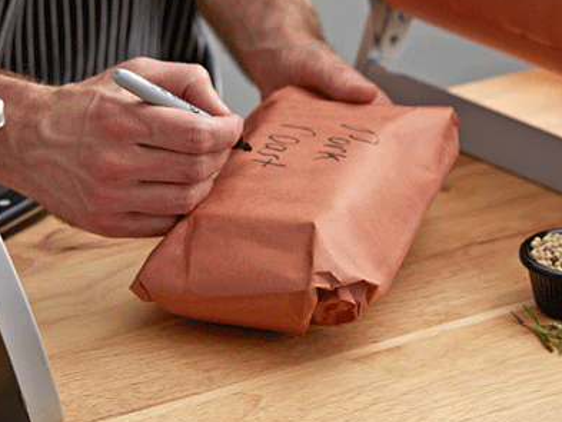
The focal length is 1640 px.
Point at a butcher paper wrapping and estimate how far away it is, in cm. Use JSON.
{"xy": [306, 213], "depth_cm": 99.1}
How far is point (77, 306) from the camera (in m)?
1.047
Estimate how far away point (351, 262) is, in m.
0.987
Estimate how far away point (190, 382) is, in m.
0.966
